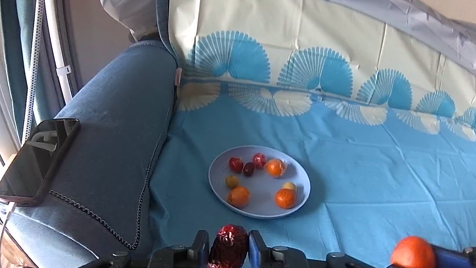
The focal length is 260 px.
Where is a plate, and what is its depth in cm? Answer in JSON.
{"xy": [263, 185], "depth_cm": 51.7}
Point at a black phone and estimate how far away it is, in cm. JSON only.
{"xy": [27, 177], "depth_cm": 24.5}
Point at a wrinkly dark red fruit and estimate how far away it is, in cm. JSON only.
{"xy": [249, 168], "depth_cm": 53.0}
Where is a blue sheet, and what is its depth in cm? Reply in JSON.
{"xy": [389, 174], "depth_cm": 57.5}
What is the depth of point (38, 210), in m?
0.230
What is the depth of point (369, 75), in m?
0.783
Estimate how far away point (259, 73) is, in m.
0.777
